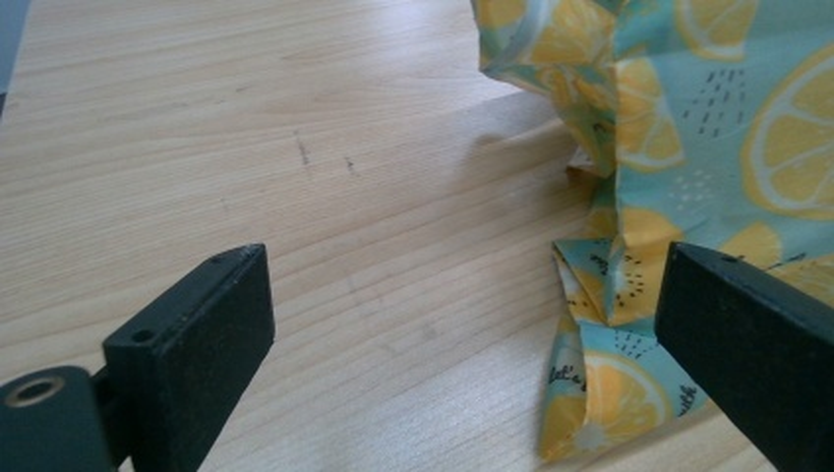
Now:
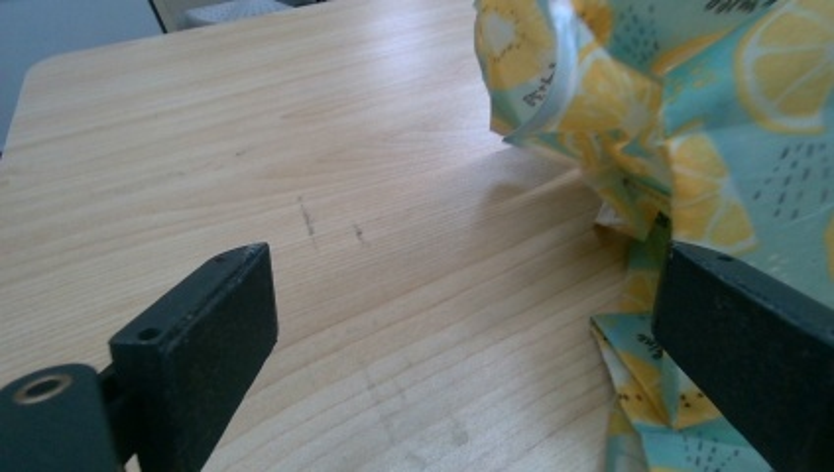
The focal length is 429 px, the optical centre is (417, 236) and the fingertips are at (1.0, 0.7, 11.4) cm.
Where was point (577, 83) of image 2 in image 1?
[547, 15]
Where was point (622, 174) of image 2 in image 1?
[592, 113]
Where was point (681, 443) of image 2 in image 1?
[613, 334]
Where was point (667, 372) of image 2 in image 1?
[610, 282]
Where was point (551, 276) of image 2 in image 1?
[524, 208]
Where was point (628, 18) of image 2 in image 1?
out of view
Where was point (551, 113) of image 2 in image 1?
[523, 43]
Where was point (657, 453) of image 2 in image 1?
[592, 340]
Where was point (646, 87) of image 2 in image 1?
[611, 24]
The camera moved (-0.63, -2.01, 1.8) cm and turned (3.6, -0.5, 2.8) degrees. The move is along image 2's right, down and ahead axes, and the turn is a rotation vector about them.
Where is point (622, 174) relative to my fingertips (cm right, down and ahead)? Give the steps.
Match in image 1: (592, 113)
Lens distortion: small
With the camera's turn undone = (592, 113) rotated by (-3.6, 0.5, -2.8) degrees = (588, 133)
Shift in y = 133 - 174 = -41 px
Pixels from centre = 133 - 236 = -103 px
Depth = (focal length × move down - pixels from centre × move ahead) / shift = (429 × (-2.01) - (-103) × 1.8) / (-41) = (-862.29 - (-185.4)) / (-41) = -676.89 / (-41) = 16.5 cm
Right of the camera = (x - centre x) × depth / focal length = (622 - 417) × 16.5 / 429 = 7.9 cm
Down from the camera = (y - centre y) × depth / focal length = (174 - 236) × 16.5 / 429 = -2.4 cm
Offset = (right, down, depth) - fingertips = (7.9, -2.4, 16.5) - (1.0, 0.7, 11.4) = (6.9, -3.1, 5.1) cm
Would the fingertips close on that exact spot? no
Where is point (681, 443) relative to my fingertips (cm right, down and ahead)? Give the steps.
Match in image 1: (613, 334)
Lens distortion: small
With the camera's turn undone = (613, 334) rotated by (-3.6, 0.5, -2.8) degrees = (626, 353)
Shift in y = 353 - 443 = -90 px
Pixels from centre = 353 - 236 = 117 px
Depth = (focal length × move down - pixels from centre × move ahead) / shift = (429 × (-2.01) - 117 × 1.8) / (-90) = (-862.29 - 210.6) / (-90) = -1072.89 / (-90) = 11.9 cm
Right of the camera = (x - centre x) × depth / focal length = (681 - 417) × 11.9 / 429 = 7.3 cm
Down from the camera = (y - centre y) × depth / focal length = (443 - 236) × 11.9 / 429 = 5.7 cm
Offset = (right, down, depth) - fingertips = (7.3, 5.7, 11.9) - (1.0, 0.7, 11.4) = (6.3, 5.0, 0.5) cm
Would the fingertips close on that exact spot? no
